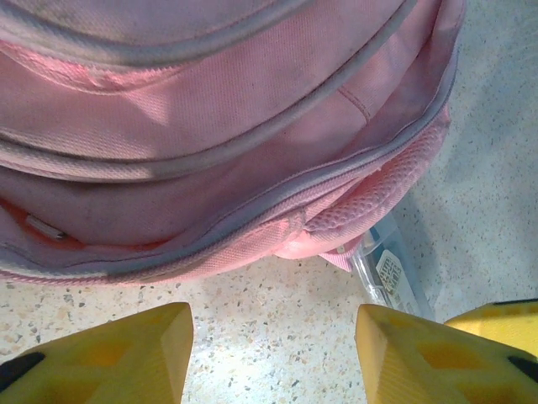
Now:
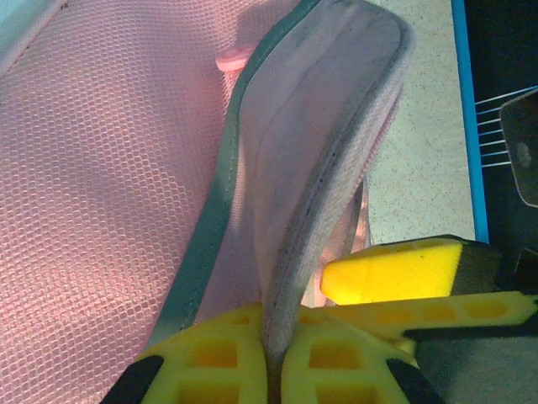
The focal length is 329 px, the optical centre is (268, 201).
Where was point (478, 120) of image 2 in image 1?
out of view
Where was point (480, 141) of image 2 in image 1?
out of view
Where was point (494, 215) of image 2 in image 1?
out of view
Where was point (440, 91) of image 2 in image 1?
out of view
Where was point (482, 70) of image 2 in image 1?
out of view
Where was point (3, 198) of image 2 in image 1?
out of view
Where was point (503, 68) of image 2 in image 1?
out of view
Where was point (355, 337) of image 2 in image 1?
on the gripper
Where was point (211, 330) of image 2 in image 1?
on the gripper
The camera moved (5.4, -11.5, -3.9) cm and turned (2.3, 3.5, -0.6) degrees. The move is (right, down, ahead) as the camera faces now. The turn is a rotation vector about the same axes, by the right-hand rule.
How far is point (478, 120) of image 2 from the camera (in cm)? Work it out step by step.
Same point in image 1: out of view, so can't triangulate
Depth ≈ 55.1 cm
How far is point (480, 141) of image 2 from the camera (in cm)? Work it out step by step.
Same point in image 1: out of view, so can't triangulate
Depth ≈ 55.0 cm
